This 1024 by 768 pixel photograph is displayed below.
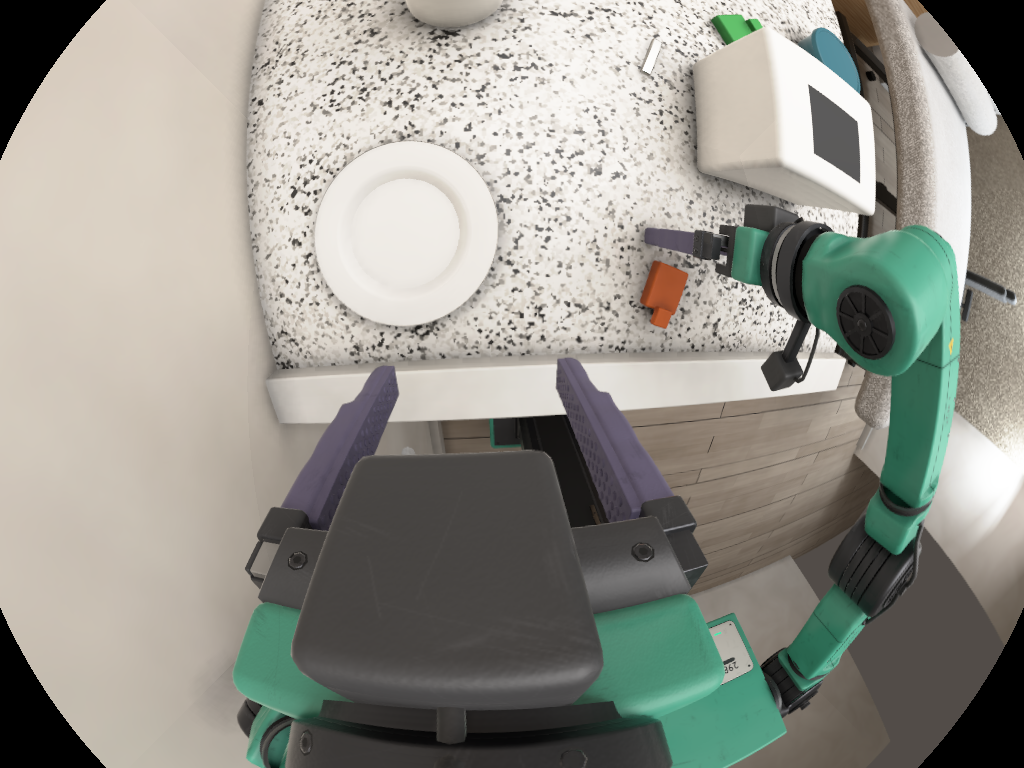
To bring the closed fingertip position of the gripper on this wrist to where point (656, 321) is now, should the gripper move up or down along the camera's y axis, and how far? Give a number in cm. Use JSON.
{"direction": "up", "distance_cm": 6.0}

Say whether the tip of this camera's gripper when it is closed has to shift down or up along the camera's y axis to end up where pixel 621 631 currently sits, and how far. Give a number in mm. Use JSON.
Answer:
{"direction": "down", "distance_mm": 42}

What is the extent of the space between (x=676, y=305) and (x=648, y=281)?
0.041 meters

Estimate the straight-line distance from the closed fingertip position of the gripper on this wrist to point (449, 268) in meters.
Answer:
0.175

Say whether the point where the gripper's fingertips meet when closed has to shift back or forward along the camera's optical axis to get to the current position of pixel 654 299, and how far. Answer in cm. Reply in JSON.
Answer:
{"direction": "forward", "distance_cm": 15.2}

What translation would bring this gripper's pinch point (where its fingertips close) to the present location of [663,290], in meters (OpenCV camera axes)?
(0.175, -0.093, 0.148)

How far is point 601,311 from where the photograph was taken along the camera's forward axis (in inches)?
13.42

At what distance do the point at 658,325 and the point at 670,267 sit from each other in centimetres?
6.2

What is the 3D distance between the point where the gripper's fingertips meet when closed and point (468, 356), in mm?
189

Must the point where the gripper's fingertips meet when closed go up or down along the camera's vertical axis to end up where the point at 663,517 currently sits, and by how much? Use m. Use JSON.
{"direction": "down", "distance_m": 0.036}

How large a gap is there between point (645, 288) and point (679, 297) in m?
0.039

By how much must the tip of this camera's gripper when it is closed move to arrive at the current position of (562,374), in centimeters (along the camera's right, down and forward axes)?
(4.2, -0.1, -1.2)

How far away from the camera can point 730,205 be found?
290 mm

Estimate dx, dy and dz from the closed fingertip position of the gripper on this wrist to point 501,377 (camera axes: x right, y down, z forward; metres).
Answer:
(0.008, -0.003, 0.166)

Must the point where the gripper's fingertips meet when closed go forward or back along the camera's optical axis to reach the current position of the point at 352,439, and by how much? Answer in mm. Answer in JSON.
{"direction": "back", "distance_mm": 62}

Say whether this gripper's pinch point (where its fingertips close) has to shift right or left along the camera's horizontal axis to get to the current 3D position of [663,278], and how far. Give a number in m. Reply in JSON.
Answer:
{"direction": "right", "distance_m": 0.173}

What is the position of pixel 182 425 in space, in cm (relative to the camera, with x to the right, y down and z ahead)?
(-26.9, 3.4, 17.9)

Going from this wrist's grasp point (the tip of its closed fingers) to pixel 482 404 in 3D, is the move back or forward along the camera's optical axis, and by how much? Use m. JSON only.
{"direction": "forward", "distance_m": 0.178}

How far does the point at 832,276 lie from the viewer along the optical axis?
0.113 metres

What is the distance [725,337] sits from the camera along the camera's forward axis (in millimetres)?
366
